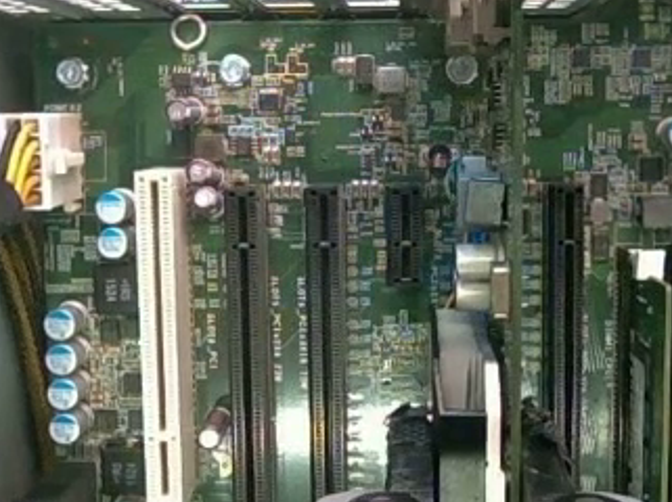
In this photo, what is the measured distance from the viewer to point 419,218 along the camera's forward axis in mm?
213

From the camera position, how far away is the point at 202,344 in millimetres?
224

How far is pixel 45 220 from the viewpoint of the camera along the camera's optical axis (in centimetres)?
22.2

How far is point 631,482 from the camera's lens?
0.716 feet

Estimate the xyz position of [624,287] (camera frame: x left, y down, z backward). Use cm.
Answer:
(-7.6, 1.0, -21.1)

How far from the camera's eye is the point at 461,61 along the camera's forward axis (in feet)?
0.677

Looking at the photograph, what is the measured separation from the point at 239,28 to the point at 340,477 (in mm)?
121

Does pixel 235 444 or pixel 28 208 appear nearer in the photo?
pixel 28 208

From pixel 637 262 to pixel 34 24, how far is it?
161 millimetres

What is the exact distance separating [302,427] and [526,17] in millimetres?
122

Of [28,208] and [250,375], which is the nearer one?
[28,208]

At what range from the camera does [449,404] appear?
0.141 m

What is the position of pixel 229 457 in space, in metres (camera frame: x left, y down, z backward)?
(0.028, 0.054, -0.227)

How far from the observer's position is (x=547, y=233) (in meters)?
0.210

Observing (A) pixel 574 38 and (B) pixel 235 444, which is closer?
(A) pixel 574 38

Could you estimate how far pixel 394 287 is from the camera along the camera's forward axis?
0.218 m

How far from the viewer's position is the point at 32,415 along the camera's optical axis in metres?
0.230

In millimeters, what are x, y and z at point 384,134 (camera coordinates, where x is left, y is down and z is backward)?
(-13, -30, -212)

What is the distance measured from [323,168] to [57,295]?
0.252 ft

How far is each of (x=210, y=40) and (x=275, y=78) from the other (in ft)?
0.063

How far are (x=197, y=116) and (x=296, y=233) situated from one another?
0.039 m
